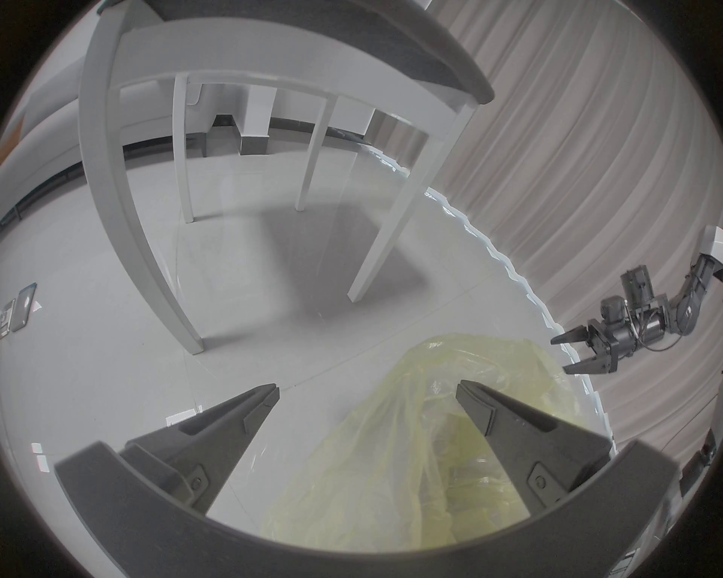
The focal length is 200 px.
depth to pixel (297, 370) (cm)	31.2
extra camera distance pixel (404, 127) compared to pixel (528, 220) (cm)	43.2
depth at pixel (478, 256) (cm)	94.1
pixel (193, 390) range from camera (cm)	22.3
